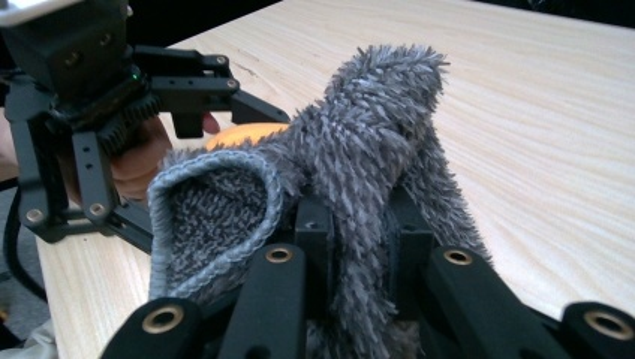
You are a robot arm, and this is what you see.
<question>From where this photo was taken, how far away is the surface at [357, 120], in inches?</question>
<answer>The surface at [357, 120] sits about 3.3 in away.</answer>
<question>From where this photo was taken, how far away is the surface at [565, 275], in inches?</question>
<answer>The surface at [565, 275] sits about 7.3 in away.</answer>
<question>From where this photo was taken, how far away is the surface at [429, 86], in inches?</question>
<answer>The surface at [429, 86] sits about 3.5 in away.</answer>
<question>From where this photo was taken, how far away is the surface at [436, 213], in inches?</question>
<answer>The surface at [436, 213] sits about 3.9 in away.</answer>
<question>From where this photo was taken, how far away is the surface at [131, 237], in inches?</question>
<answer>The surface at [131, 237] sits about 5.7 in away.</answer>
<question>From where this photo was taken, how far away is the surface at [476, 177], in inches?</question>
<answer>The surface at [476, 177] sits about 9.6 in away.</answer>
